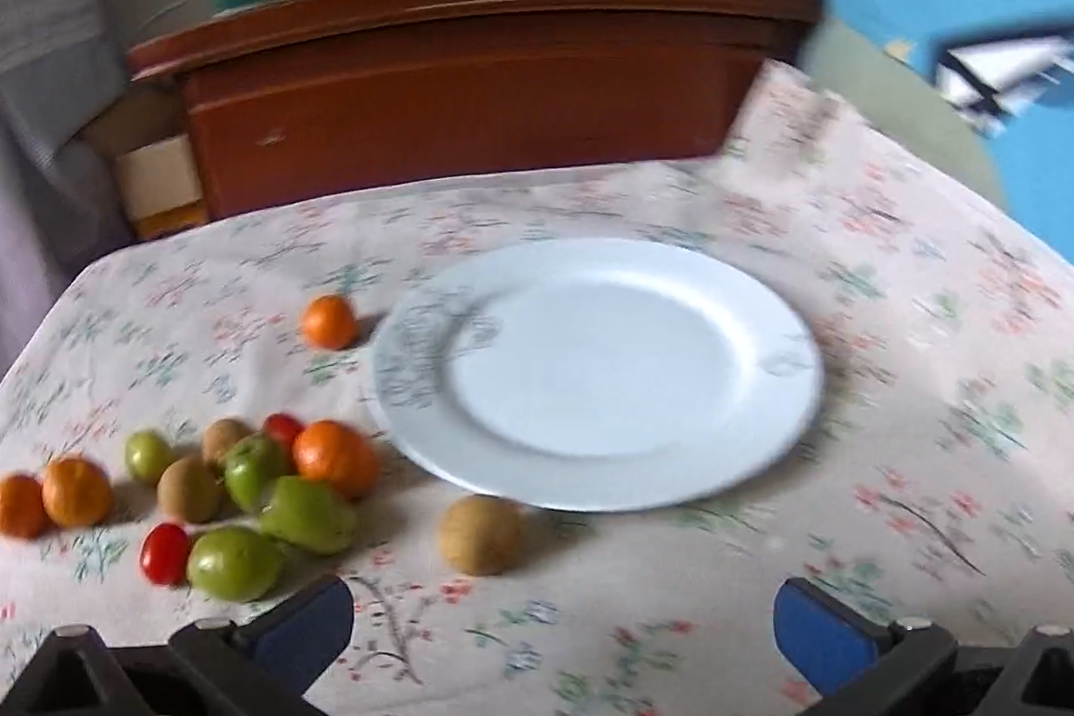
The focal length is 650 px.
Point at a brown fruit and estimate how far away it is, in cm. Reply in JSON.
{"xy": [482, 531], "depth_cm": 20.6}
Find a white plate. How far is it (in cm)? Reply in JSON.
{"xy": [560, 374], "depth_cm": 29.1}
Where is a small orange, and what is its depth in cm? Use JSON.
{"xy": [333, 453], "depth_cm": 22.9}
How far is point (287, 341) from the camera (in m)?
0.326
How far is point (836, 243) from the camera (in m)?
0.374
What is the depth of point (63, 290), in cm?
48.5
